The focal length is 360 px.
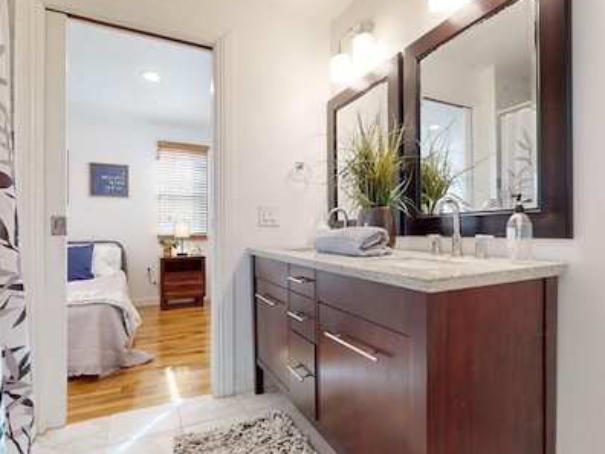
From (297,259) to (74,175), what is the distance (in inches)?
154

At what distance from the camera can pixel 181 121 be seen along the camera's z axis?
15.0 ft

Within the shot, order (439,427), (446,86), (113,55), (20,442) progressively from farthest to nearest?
(113,55) → (446,86) → (20,442) → (439,427)

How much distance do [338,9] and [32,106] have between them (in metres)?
1.66

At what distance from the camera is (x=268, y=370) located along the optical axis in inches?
73.6

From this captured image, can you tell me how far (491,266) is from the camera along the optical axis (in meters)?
0.94

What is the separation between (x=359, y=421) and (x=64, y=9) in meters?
2.19

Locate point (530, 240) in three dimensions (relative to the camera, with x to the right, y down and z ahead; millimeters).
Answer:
(717, 43, 1063)

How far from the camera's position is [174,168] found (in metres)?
4.83

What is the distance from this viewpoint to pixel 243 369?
2125mm

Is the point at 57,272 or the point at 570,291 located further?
the point at 57,272

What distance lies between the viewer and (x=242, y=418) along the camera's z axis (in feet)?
6.00

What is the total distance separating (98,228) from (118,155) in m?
0.89

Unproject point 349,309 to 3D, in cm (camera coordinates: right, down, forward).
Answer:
(15, 25, 111)

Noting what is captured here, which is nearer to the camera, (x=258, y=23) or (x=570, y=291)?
(x=570, y=291)

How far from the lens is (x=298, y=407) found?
58.5 inches

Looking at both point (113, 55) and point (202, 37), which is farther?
point (113, 55)

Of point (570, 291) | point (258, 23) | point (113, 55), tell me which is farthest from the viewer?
point (113, 55)

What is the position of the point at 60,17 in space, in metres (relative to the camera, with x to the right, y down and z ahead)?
(-1.12, -0.98, 1.86)

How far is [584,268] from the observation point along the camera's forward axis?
938 mm

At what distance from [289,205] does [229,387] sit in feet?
3.55

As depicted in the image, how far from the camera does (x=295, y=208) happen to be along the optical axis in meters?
2.23

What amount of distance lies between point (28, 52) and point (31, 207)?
682mm
